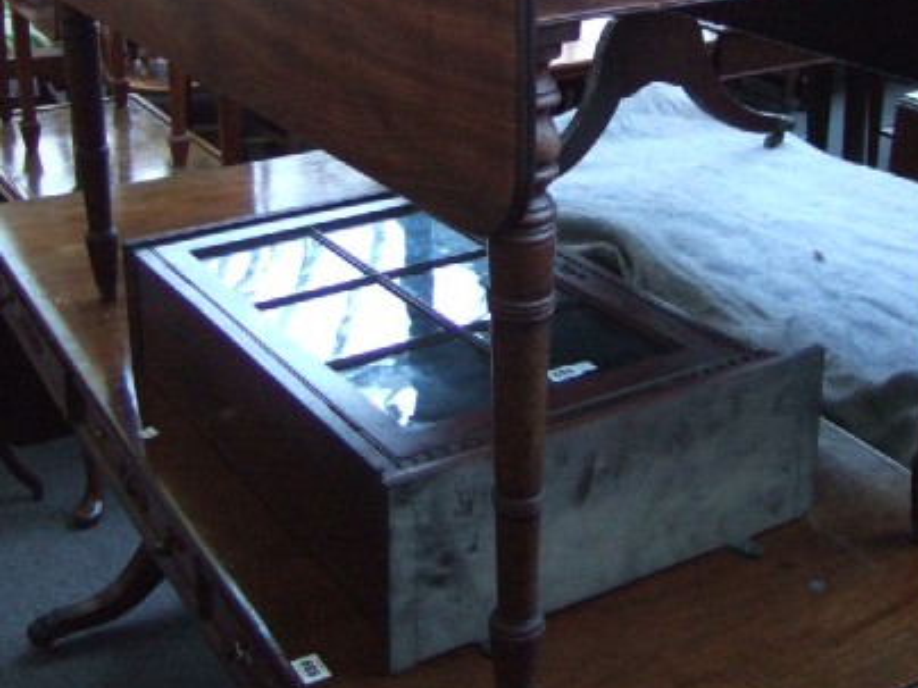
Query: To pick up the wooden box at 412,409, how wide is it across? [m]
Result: 0.45
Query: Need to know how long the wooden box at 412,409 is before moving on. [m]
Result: 0.72
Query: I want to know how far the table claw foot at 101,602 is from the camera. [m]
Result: 3.20
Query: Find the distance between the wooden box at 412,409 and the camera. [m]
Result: 2.44
